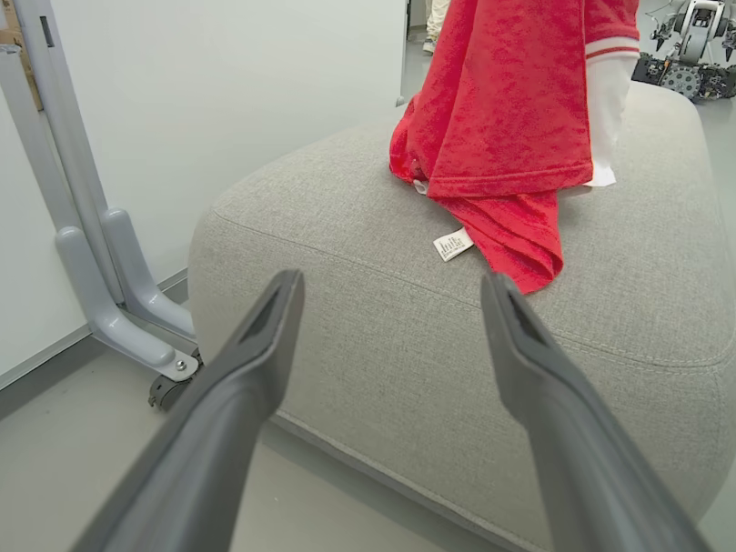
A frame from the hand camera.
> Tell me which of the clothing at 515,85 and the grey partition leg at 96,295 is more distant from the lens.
The grey partition leg, I'd say.
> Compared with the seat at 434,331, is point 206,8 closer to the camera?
No
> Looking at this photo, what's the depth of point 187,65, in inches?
It's about 27.9 inches away.
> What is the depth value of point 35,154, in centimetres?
It's roughly 56.4 centimetres from the lens.
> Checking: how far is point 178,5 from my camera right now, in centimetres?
Somewhere near 66.4 centimetres.
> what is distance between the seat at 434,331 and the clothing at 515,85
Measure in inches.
Somewhere around 8.1 inches.
